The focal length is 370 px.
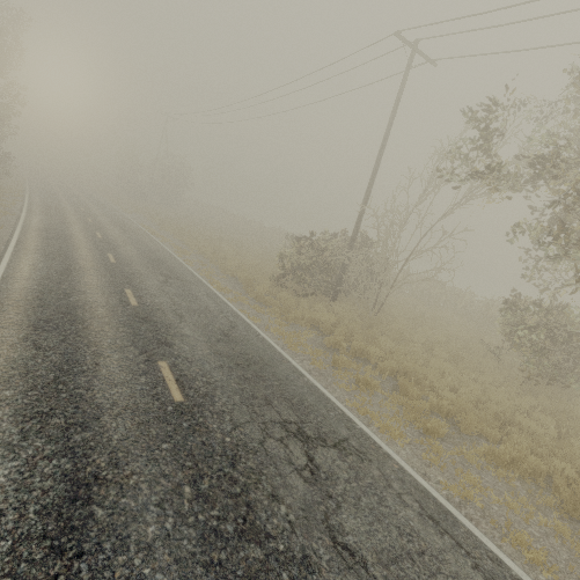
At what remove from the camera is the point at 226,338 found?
10.3m

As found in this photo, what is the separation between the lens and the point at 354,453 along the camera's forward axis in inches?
275

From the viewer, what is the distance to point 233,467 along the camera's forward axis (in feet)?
18.6

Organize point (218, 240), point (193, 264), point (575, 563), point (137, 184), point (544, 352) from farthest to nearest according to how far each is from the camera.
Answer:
point (137, 184), point (218, 240), point (193, 264), point (544, 352), point (575, 563)

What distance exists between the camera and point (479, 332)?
1977 cm

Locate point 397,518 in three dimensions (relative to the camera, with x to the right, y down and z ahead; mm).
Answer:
(1523, 3275, 5751)

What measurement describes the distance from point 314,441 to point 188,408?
2.35 metres

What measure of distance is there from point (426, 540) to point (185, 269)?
1417cm

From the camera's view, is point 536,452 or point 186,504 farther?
point 536,452

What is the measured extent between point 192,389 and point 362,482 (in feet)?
11.3

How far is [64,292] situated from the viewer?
10418 mm

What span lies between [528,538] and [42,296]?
11710 mm

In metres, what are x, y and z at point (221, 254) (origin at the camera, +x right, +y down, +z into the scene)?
(-4.59, -2.42, 24.11)

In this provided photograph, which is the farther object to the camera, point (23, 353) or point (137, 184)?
point (137, 184)

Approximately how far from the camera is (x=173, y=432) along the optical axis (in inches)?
236

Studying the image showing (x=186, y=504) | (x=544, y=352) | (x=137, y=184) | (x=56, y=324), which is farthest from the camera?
(x=137, y=184)

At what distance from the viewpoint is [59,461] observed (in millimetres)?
4879

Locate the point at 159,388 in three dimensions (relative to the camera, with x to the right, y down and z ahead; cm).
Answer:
(-253, 187, 706)

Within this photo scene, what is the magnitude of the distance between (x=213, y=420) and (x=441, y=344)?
11839mm

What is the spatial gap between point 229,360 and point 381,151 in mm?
12373

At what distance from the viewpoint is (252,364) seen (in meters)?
9.26

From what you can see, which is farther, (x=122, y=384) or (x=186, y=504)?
(x=122, y=384)
